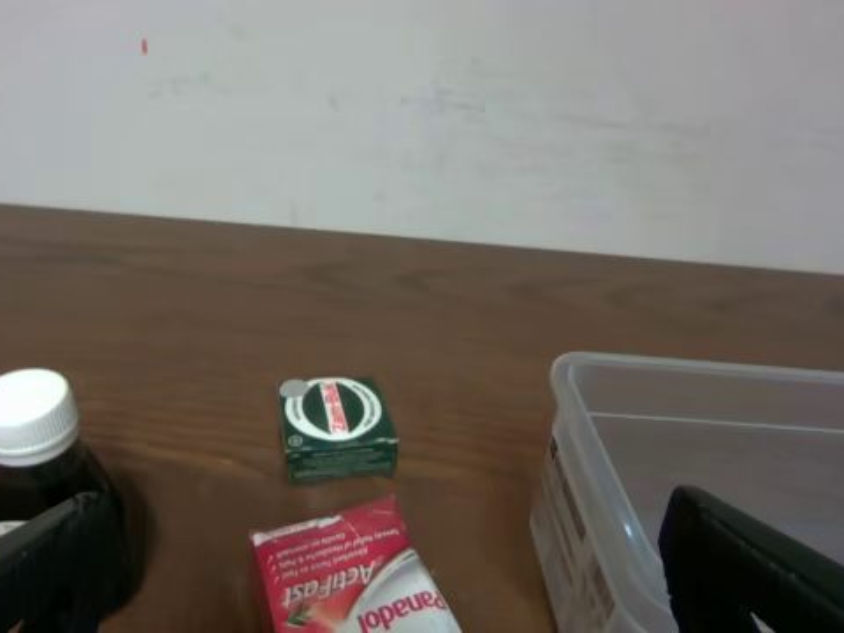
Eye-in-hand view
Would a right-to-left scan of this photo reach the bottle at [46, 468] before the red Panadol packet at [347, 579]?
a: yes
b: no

b

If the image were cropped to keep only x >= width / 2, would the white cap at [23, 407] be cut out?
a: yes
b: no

a

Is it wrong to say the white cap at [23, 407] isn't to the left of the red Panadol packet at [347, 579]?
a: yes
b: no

a

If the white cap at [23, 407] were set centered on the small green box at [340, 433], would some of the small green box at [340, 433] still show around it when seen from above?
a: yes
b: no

a

